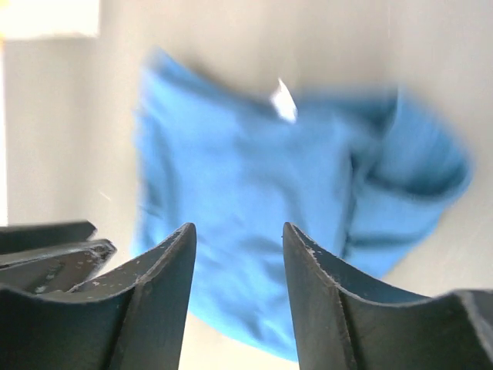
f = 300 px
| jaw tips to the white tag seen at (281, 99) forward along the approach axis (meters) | 0.138 |
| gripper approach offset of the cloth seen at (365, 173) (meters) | 0.058 |
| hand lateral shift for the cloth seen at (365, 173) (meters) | 0.085 right |
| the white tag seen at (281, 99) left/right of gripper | right |
